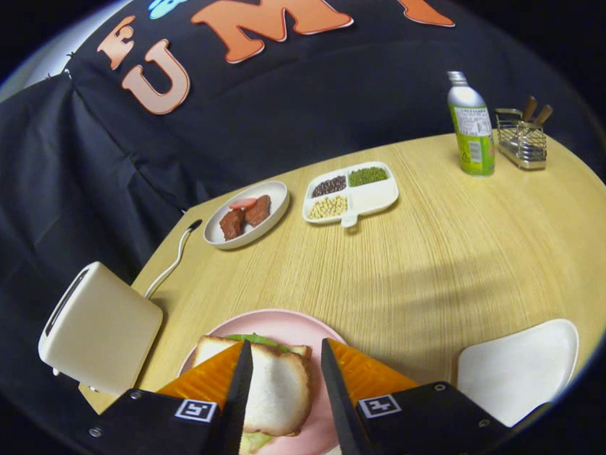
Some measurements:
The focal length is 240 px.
closer to viewer the surface at column 447, row 310 vs the surface at column 348, row 312:
the surface at column 447, row 310
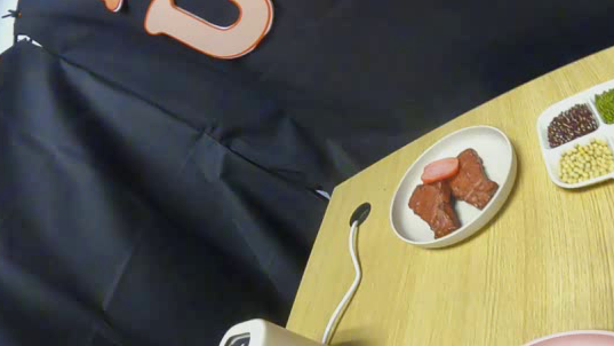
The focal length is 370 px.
closer to viewer the surface at column 191, row 6 vs the surface at column 223, row 96:
the surface at column 191, row 6
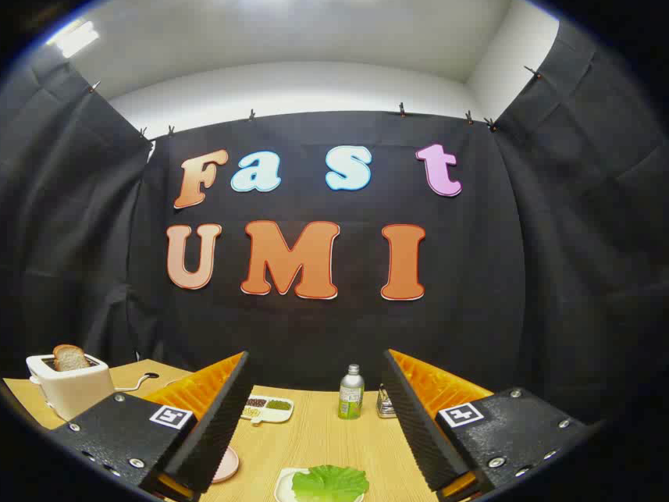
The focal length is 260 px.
closer to viewer the surface at column 298, row 84 vs the surface at column 186, row 404:
the surface at column 186, row 404
